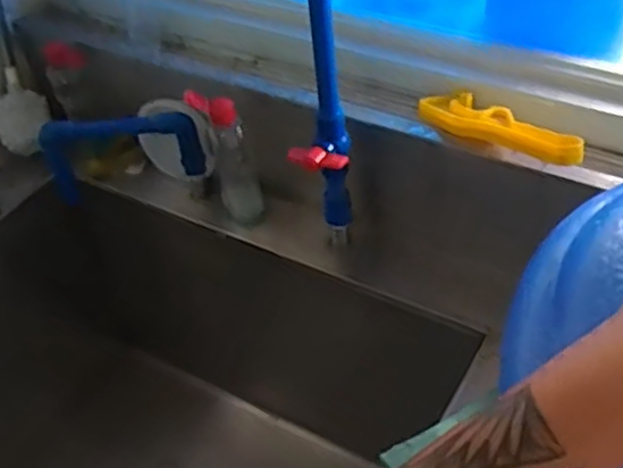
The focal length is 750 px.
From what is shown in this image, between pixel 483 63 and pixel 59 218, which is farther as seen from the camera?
pixel 59 218

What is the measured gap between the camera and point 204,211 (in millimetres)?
923

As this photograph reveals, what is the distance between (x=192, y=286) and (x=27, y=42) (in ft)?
1.386

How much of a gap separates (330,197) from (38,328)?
44.4cm

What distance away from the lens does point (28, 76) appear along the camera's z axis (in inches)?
39.72

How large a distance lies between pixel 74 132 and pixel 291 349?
2.075ft

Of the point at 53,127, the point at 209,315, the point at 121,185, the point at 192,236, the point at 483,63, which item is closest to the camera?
the point at 483,63

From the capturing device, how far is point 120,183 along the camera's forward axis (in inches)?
38.37

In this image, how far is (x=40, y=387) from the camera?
3.426ft

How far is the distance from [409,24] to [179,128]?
1.075 feet

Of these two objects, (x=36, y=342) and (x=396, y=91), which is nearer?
(x=396, y=91)

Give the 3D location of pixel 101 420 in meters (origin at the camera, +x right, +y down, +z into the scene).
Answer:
(-0.322, 0.288, 1.179)

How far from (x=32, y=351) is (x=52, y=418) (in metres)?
0.157

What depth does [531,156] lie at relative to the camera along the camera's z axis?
0.664 meters

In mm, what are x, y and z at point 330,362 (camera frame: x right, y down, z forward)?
(38, 241, 1404)

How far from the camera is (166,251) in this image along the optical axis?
43.08 inches

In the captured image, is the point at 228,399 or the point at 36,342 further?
the point at 228,399

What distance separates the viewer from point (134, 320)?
1130mm

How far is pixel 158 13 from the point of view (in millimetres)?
928

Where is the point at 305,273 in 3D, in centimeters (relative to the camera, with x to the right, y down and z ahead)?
(-0.8, 6.6, 127.5)

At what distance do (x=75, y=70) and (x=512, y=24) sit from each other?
1.668ft

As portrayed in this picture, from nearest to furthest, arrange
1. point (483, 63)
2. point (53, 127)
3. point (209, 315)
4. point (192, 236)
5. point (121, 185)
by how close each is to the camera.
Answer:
point (483, 63)
point (53, 127)
point (121, 185)
point (192, 236)
point (209, 315)

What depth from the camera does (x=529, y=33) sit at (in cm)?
80.4
